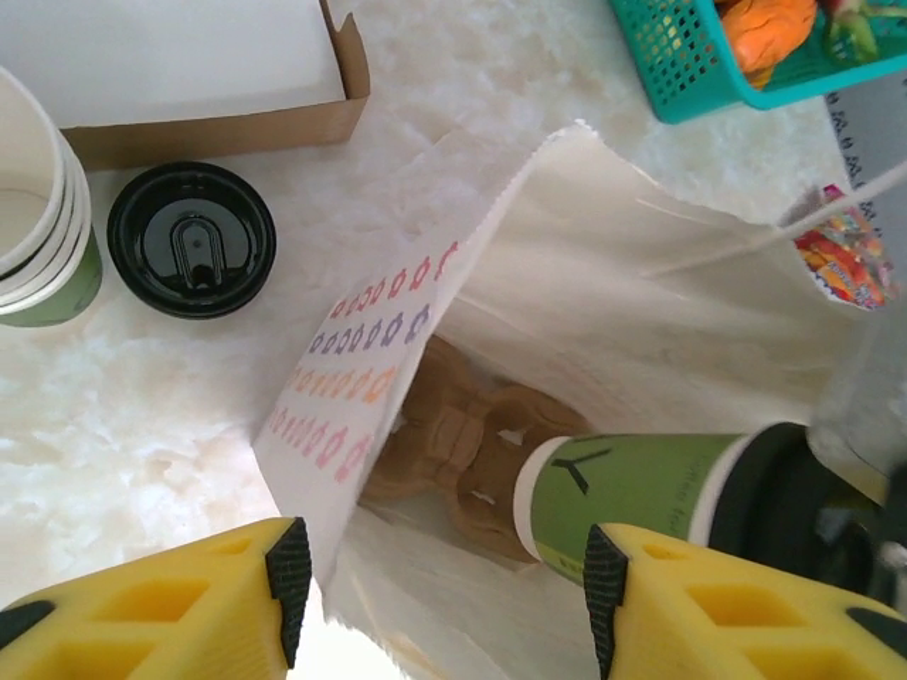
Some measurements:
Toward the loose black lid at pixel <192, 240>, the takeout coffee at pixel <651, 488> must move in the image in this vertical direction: up.
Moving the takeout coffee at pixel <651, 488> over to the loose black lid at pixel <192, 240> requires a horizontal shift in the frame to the left.
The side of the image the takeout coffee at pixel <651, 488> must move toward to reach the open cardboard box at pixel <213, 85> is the left.
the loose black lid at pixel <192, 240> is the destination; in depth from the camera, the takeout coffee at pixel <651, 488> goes farther
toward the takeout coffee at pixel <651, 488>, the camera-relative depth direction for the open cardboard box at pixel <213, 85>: closer
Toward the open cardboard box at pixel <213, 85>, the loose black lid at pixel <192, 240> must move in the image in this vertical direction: up.
